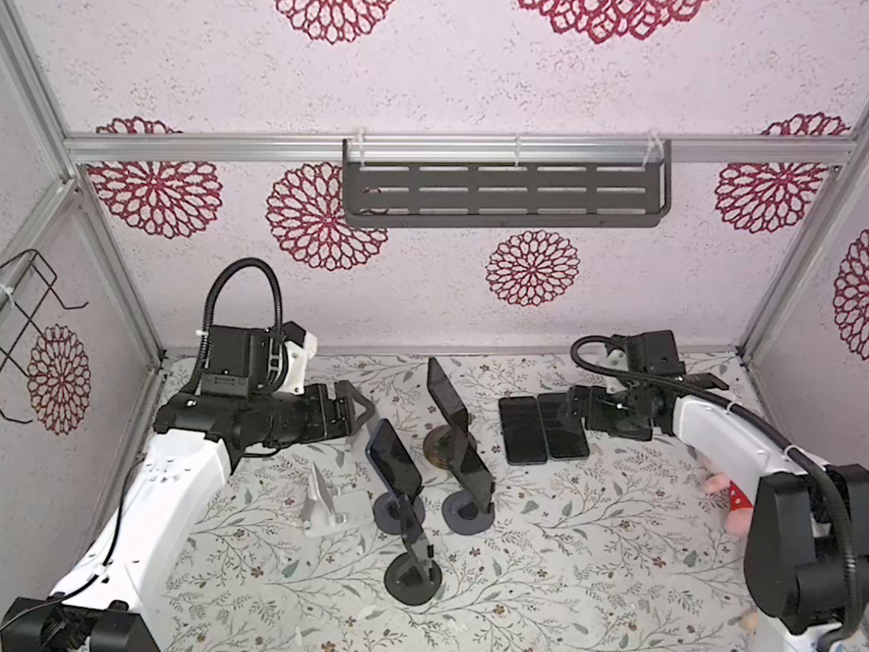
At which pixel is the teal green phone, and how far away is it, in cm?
(524, 439), 110.0 cm
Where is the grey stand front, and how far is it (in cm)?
(410, 578), 90.3 cm
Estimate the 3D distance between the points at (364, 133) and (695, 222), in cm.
57.9
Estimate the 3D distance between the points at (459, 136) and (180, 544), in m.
0.718
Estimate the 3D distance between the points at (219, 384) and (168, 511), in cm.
17.6
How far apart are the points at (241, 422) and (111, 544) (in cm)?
16.5
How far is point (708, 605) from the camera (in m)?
0.919
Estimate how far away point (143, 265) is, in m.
1.125
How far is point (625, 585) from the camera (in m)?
0.937
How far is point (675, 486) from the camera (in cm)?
104.8
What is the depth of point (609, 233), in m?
1.095
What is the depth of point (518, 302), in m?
1.211
